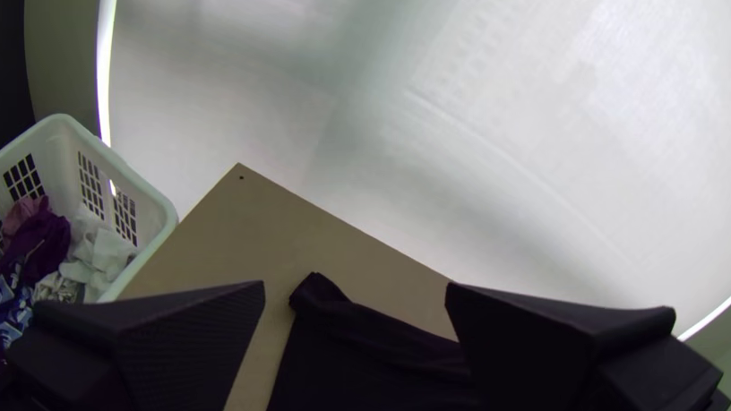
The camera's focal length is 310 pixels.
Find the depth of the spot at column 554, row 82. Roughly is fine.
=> 0.33 m.
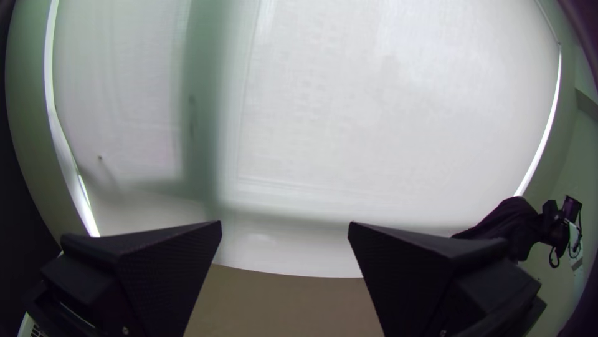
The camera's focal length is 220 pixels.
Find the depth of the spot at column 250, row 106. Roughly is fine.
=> 0.39 m.
